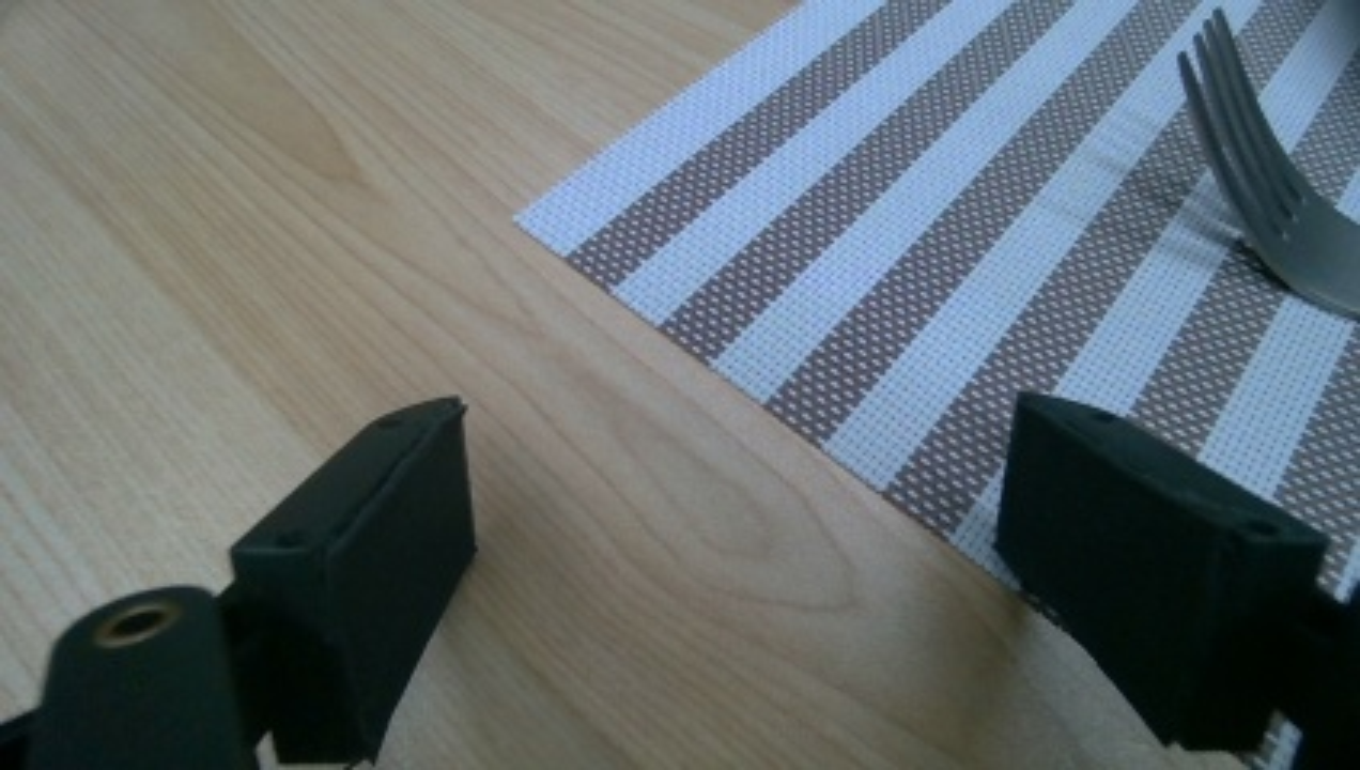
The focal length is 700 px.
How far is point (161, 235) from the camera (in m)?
0.130
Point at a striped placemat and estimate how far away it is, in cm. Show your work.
Location: (909, 219)
Edge pixels: (617, 295), (1294, 295)
Span in pixels = 1294 - 617 = 677 px
Actual span ≈ 12.4 cm
Depth = focal length * actual span / span in pixels = 700 * 12.4 / 677 = 12.8 cm
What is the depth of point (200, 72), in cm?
15.4
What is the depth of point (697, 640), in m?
0.097
